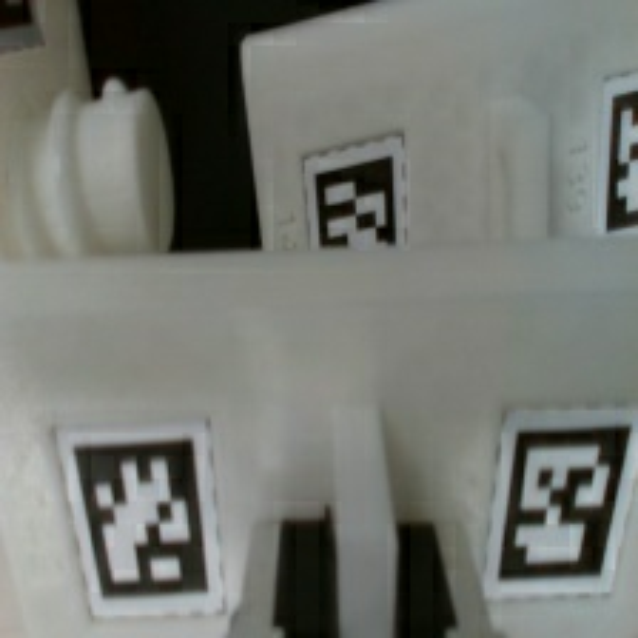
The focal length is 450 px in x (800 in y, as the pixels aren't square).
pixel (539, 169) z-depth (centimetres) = 9.7
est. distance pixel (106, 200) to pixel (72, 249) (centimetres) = 0.9
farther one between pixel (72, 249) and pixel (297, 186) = pixel (297, 186)
